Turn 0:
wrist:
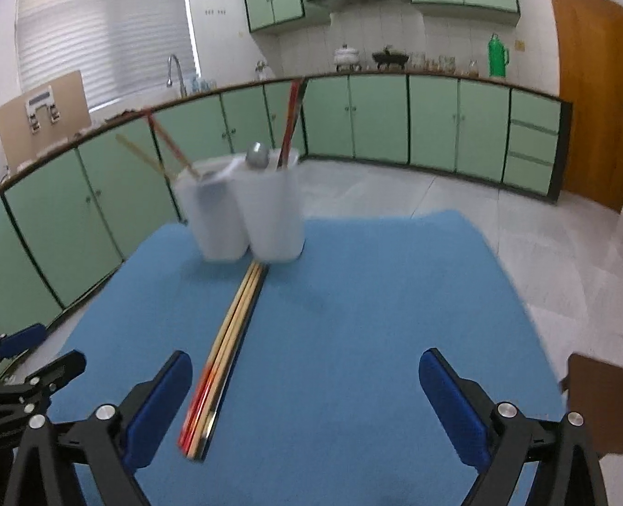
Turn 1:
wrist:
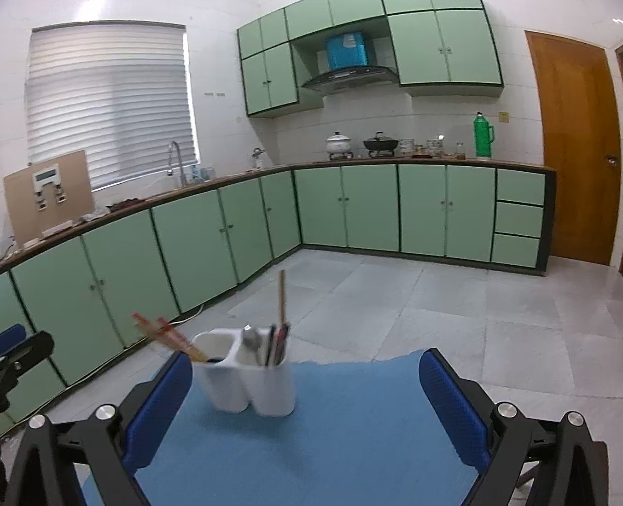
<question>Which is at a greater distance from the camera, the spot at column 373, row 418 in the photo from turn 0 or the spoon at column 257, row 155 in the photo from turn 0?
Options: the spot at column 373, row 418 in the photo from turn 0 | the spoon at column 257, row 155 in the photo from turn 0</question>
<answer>the spoon at column 257, row 155 in the photo from turn 0</answer>
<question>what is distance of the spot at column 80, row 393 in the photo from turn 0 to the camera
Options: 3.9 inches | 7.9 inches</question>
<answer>7.9 inches</answer>
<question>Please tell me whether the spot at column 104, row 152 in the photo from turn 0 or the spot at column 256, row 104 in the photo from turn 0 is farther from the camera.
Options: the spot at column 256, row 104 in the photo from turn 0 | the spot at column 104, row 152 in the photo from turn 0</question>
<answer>the spot at column 256, row 104 in the photo from turn 0</answer>
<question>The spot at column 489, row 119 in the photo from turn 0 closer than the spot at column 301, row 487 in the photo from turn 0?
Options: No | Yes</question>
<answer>No</answer>
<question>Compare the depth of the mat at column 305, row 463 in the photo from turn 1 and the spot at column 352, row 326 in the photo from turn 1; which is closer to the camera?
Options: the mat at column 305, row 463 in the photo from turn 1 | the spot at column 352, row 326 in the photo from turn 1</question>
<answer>the mat at column 305, row 463 in the photo from turn 1</answer>
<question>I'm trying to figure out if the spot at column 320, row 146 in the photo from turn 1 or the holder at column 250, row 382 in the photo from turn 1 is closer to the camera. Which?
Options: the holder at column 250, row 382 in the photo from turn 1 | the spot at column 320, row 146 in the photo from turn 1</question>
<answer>the holder at column 250, row 382 in the photo from turn 1</answer>
